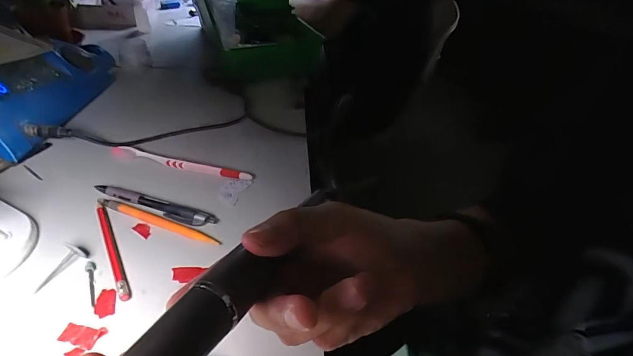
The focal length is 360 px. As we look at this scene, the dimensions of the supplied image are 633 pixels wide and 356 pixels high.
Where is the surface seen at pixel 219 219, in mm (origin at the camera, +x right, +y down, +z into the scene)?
(-98, 42, 365)

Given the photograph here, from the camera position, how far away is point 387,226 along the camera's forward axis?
231 mm

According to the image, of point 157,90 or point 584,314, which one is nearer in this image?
point 584,314

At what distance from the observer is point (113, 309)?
287 millimetres

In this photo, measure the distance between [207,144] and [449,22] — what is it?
1.24 meters

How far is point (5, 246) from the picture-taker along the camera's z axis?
318 mm

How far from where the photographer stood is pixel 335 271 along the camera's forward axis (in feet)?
0.71

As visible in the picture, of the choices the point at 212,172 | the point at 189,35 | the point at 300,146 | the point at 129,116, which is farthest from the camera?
the point at 189,35

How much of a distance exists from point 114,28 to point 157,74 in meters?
0.34

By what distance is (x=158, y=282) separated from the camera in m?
0.31

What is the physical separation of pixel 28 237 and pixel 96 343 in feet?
0.44

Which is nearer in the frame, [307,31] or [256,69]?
[256,69]

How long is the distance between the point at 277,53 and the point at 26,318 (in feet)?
1.65

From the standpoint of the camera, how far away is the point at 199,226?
35.4 cm

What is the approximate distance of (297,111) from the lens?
1.800ft

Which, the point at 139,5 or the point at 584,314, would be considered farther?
the point at 139,5

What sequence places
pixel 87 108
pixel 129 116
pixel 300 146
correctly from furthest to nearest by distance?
pixel 129 116 > pixel 87 108 > pixel 300 146

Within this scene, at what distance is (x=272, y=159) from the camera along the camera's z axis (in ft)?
1.50

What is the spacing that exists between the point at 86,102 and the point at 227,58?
0.22 meters

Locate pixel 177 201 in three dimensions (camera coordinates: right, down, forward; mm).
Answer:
(-147, 25, 383)

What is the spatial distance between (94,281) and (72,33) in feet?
2.19

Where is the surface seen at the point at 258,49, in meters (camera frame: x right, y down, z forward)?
(-0.094, -0.209, 0.590)

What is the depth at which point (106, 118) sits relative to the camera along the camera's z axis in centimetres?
55.5
